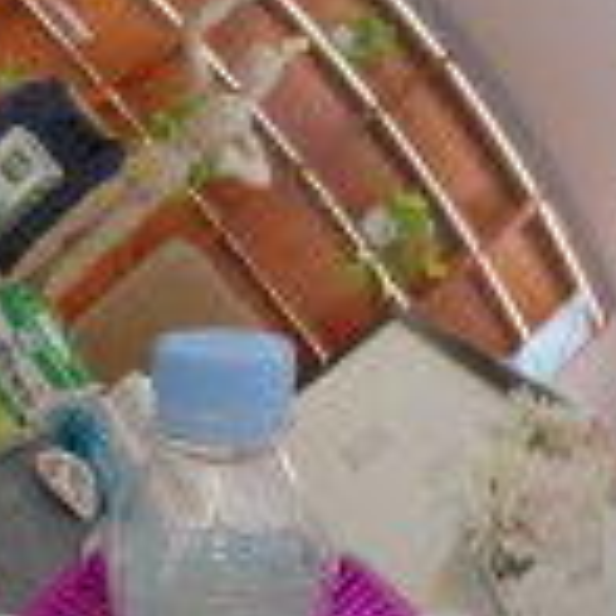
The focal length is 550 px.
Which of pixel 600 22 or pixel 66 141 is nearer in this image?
pixel 66 141

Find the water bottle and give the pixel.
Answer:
(229, 562)

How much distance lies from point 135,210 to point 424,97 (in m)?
2.268

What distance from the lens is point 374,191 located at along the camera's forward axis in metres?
2.420

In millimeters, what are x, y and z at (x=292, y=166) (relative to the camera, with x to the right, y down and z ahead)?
(-56, -611, 2330)

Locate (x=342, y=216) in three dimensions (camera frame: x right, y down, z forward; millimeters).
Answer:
(158, -396, 2385)

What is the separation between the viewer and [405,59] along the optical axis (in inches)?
91.89

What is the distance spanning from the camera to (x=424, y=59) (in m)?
2.348

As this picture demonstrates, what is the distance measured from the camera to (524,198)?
8.238 ft

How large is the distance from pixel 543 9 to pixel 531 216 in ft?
3.491

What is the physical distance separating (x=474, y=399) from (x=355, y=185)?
1673 mm

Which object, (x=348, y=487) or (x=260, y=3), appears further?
(x=260, y=3)

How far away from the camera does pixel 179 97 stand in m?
2.061

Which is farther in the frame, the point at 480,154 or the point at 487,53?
the point at 480,154

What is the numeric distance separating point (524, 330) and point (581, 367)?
373mm

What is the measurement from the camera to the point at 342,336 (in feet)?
8.251

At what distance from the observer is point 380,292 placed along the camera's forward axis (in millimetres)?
2506

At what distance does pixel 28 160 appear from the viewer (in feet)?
1.247
